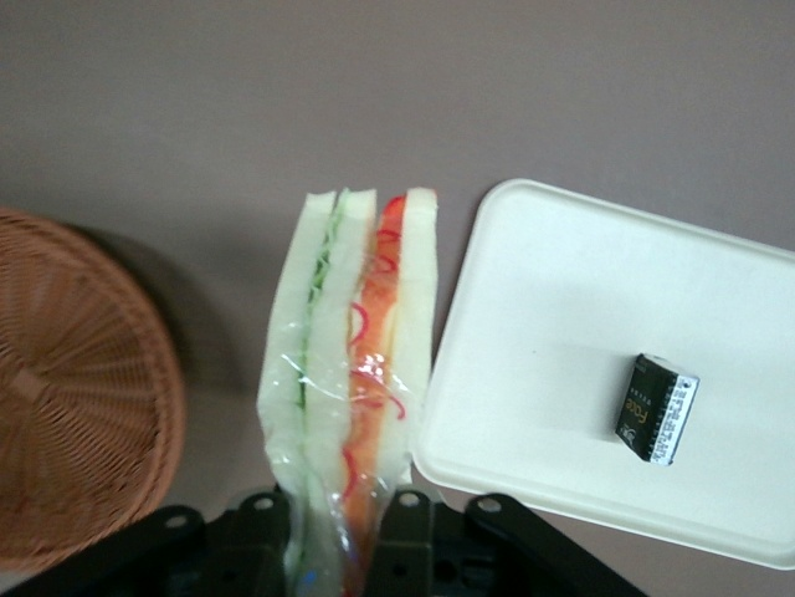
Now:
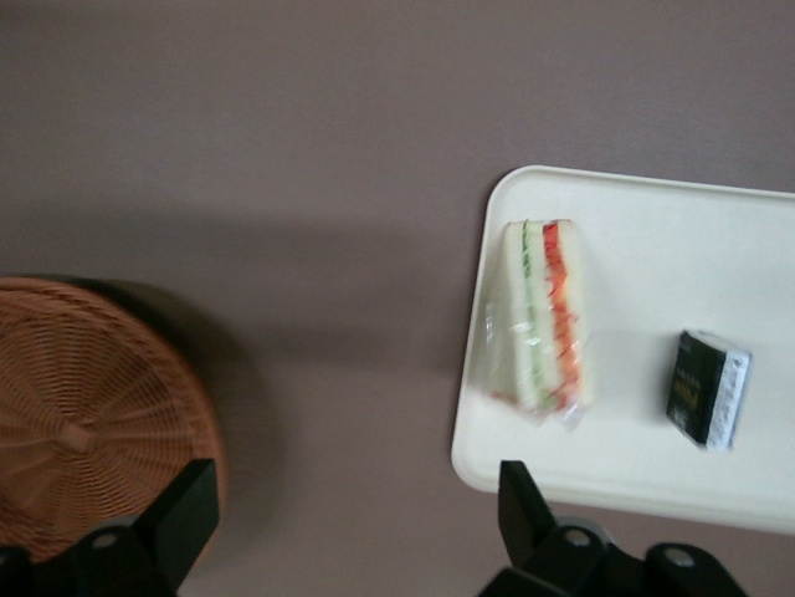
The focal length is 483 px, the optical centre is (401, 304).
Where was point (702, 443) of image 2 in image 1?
[646, 459]
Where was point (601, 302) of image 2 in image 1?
[570, 317]
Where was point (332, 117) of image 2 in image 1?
[344, 104]
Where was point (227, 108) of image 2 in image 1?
[243, 78]
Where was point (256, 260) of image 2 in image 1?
[247, 230]
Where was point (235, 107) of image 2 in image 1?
[250, 78]
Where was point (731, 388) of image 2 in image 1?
[678, 408]
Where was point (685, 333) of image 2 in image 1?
[641, 355]
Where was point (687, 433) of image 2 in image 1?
[633, 448]
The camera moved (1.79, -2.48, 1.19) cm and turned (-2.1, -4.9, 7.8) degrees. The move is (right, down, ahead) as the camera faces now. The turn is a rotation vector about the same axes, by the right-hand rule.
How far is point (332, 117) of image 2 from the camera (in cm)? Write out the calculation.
Same point in image 1: (344, 104)
Lens distortion: small
Corrected for the turn = (344, 104) rotated by (2.1, 4.9, -7.8) degrees = (357, 92)
Shift in x = 357 - 332 = 25 px
Pixels from centre = 357 - 401 = -44 px
Depth = (focal length · move right - pixels from centre · move ahead) / shift = (483 · 1.79 - (-44) · 1.19) / 25 = (864.57 - (-52.36)) / 25 = 916.93 / 25 = 36.7 cm
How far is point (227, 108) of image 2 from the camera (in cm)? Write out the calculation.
Same point in image 1: (243, 78)
Lens distortion: small
Corrected for the turn = (243, 78) rotated by (2.1, 4.9, -7.8) degrees = (255, 83)
Shift in x = 255 - 227 = 28 px
Pixels from centre = 255 - 401 = -146 px
Depth = (focal length · move right - pixels from centre · move ahead) / shift = (483 · 1.79 - (-146) · 1.19) / 28 = (864.57 - (-173.74)) / 28 = 1038.31 / 28 = 37.1 cm
